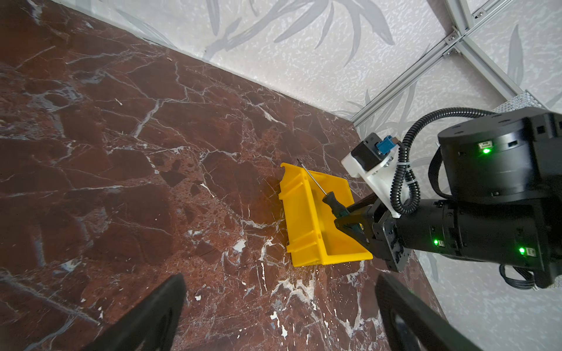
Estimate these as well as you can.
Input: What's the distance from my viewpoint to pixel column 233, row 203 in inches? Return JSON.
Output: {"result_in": 12.3}
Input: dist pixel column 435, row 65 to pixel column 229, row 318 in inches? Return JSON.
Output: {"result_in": 33.0}
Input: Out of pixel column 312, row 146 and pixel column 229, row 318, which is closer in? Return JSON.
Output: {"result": "pixel column 229, row 318"}
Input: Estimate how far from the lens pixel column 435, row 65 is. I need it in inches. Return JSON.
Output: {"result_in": 24.7}
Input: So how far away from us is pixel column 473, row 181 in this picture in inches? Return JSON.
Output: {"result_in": 6.6}
